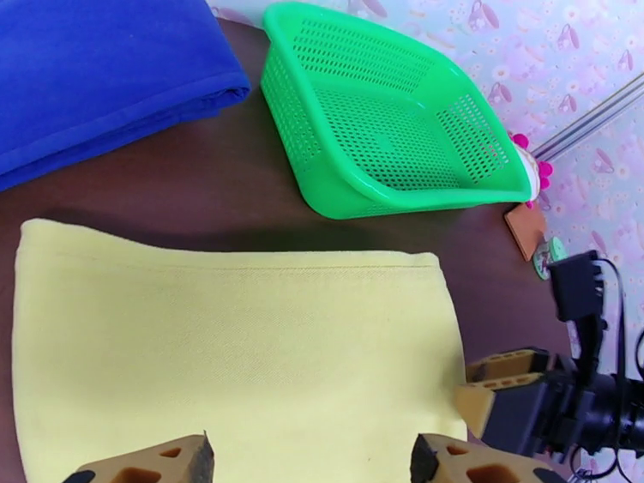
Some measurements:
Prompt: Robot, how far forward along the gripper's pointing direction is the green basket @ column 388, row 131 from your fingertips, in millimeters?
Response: Approximately 416 millimeters.

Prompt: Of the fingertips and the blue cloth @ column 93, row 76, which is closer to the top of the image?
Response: The blue cloth @ column 93, row 76 is closer to the top edge than the fingertips.

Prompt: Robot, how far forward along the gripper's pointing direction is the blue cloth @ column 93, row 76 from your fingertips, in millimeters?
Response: Approximately 197 millimeters.

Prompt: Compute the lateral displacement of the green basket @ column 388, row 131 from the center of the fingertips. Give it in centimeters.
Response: Around 9.1 centimeters right.

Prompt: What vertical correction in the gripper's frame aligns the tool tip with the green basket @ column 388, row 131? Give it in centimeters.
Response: It's 4.2 centimeters up.

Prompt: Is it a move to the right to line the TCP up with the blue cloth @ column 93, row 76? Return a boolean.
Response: False

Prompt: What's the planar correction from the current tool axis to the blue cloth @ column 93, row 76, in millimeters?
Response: It's 178 millimeters left and 124 millimeters up.

